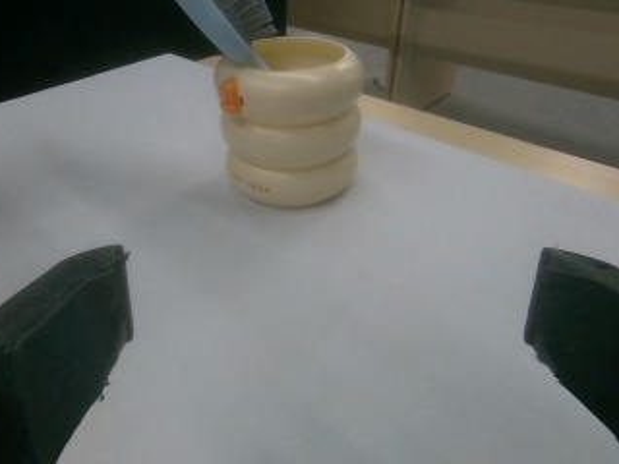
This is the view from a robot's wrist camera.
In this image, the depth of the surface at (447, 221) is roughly 30.5 cm.
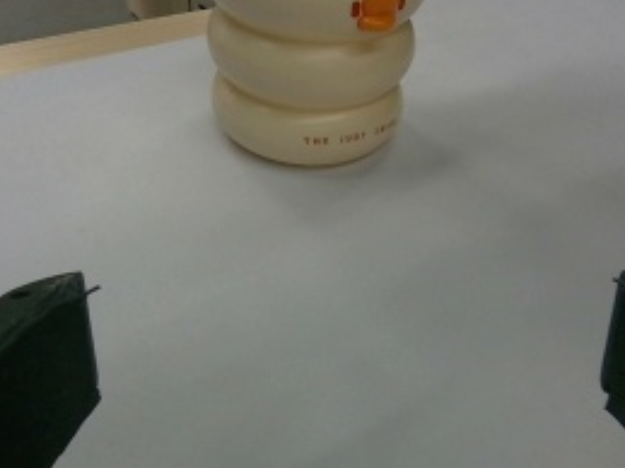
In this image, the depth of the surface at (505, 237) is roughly 24.8 cm.
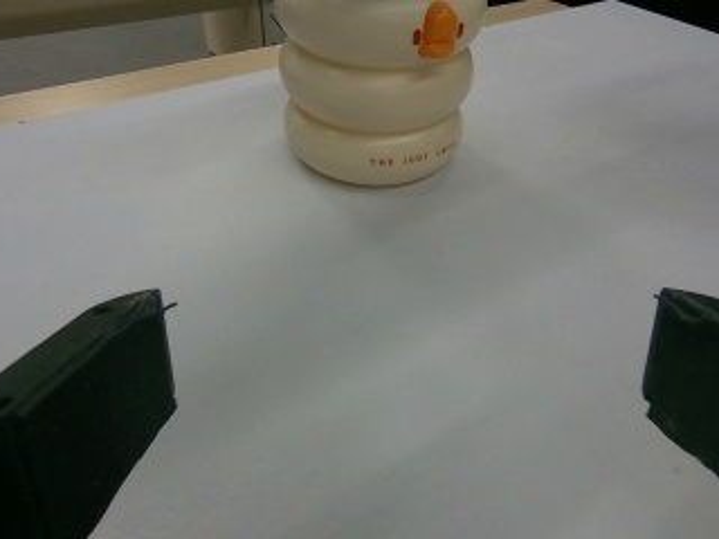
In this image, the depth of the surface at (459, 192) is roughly 27.4 cm.
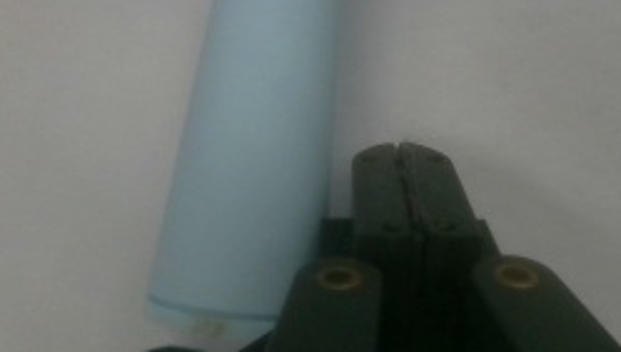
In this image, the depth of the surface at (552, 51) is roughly 11.3 cm.
